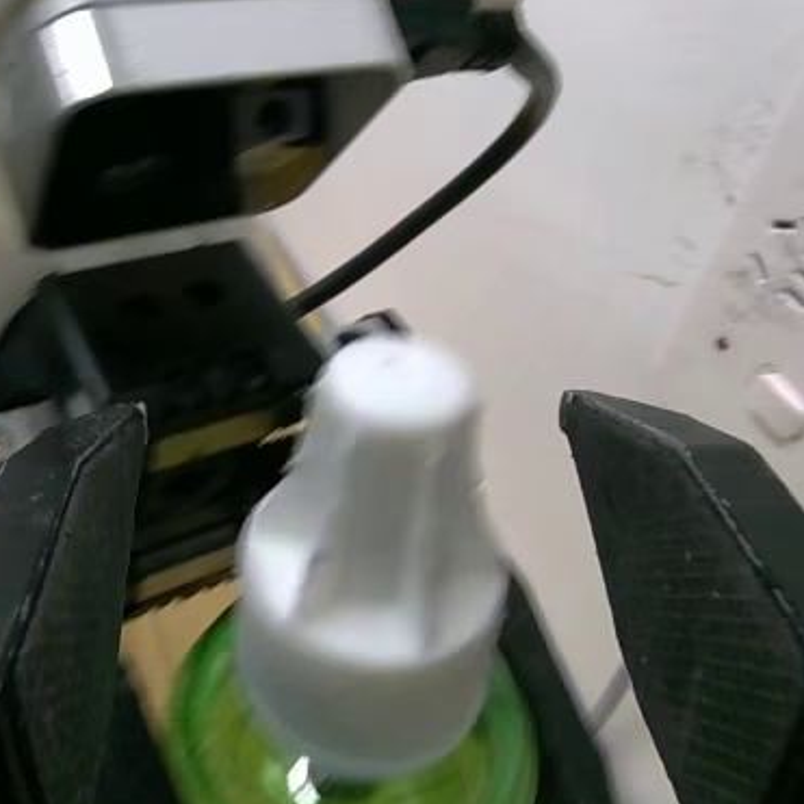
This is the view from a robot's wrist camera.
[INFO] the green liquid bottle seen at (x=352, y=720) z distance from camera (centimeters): 9
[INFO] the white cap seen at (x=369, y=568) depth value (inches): 3
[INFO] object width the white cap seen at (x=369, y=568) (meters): 0.03
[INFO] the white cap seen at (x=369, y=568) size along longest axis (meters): 0.05
